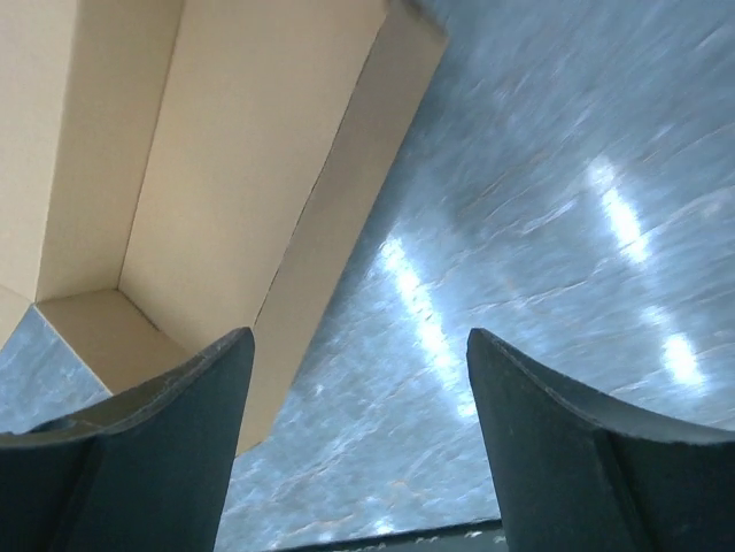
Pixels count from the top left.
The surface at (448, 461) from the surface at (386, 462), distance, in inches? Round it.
Around 2 in.
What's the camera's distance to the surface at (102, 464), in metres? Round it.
Around 0.06 m.
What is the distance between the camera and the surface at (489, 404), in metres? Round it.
Around 0.12 m.
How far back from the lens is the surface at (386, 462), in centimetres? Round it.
Around 32 cm.
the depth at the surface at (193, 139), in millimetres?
Around 298 mm.
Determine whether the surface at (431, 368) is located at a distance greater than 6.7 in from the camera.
Yes.
